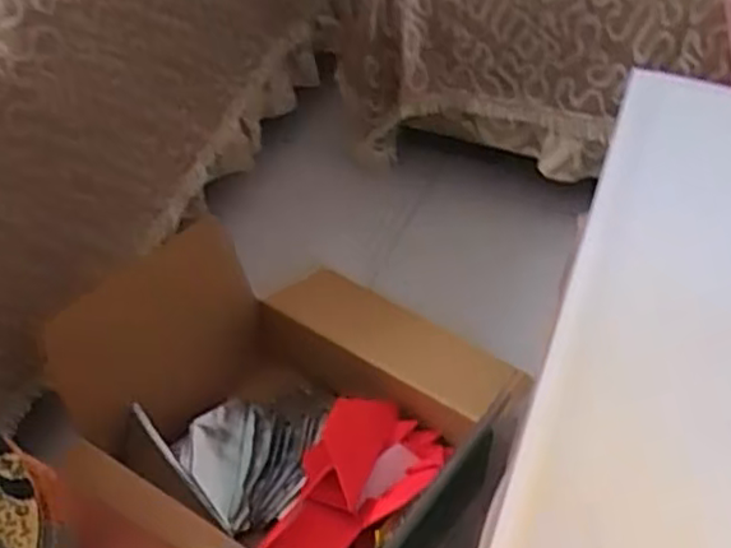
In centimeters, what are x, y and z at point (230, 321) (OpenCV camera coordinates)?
(-15.7, 6.4, 98.8)

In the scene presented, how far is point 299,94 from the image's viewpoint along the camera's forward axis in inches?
59.54

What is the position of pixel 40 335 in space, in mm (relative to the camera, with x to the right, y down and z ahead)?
(-326, 70, 860)

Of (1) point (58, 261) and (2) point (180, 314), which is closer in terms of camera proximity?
(1) point (58, 261)

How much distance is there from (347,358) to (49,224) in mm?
340

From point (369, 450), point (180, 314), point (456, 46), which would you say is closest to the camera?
point (369, 450)

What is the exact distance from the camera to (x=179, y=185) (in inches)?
45.07

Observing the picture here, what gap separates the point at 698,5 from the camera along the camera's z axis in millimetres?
1010

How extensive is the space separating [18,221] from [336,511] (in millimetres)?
427

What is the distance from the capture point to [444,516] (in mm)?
782

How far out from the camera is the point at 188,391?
3.375ft

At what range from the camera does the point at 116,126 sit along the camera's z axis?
99.9 cm

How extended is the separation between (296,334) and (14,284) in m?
0.30

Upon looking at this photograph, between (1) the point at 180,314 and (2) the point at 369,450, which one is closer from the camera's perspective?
(2) the point at 369,450

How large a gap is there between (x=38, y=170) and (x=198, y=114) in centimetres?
39.5

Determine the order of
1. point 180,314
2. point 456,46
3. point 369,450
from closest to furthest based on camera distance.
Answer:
point 369,450 < point 180,314 < point 456,46

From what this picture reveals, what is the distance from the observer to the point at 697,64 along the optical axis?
1062mm

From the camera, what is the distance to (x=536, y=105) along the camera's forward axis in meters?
1.24

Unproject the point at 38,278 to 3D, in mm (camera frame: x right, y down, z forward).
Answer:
(-325, 12, 863)

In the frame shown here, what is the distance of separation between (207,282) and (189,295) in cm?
3.1

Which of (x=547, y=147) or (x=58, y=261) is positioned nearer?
(x=58, y=261)

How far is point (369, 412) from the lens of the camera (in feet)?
2.97

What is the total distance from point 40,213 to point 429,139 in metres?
0.74
